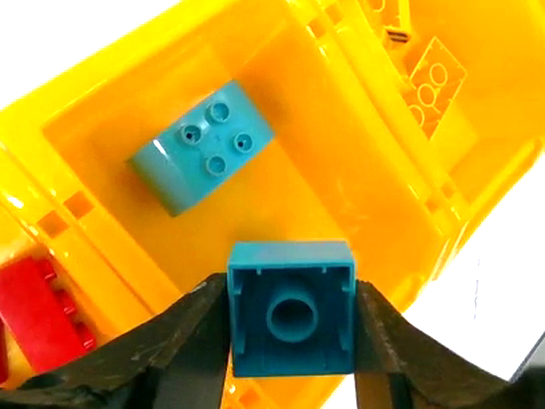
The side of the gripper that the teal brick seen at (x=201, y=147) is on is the left.
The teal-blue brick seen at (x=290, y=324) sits 0.6 inches from the gripper's fingertips.
